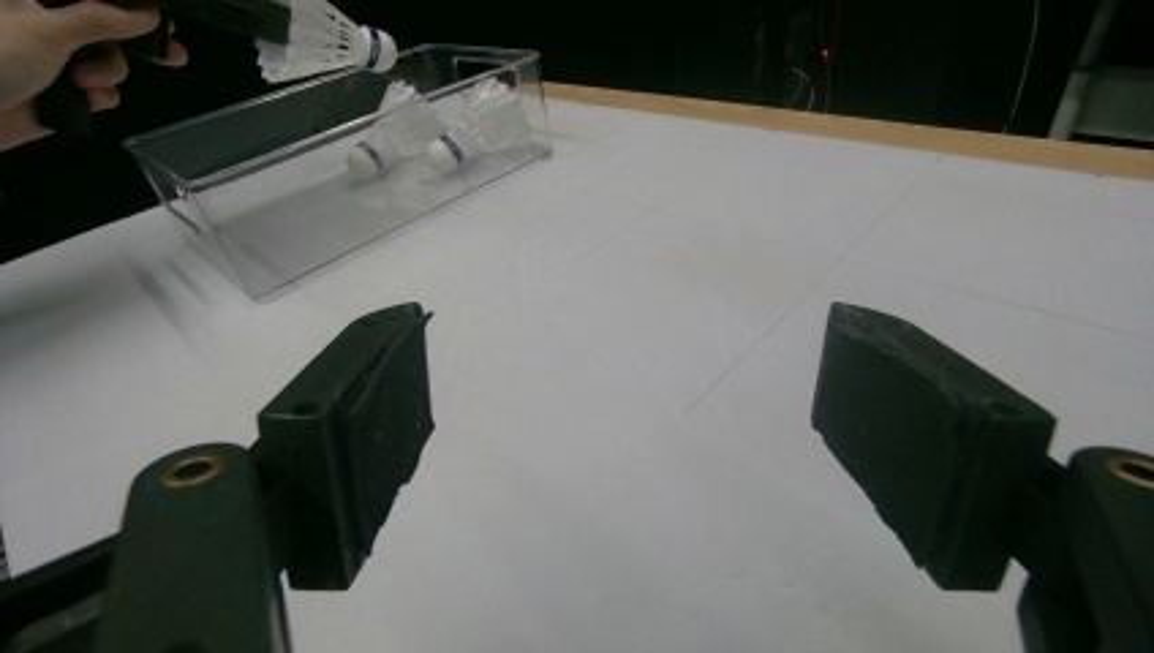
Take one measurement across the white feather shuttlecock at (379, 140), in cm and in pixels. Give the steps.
Real size ≈ 6.9 cm
Edges: (348, 168), (427, 100)
Size in the image = √((427 − 348)² + (168 − 100)²) = 104 px
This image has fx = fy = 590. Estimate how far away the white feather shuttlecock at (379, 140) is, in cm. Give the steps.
Depth = focal length × real size / size in the image = 590 × 6.9 / 104 = 39.1 cm
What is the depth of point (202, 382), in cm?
29.3
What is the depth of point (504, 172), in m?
0.45
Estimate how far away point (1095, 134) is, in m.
1.37
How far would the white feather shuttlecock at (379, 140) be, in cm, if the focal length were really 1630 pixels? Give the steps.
Depth = focal length × real size / size in the image = 1630 × 6.9 / 104 = 108.1 cm
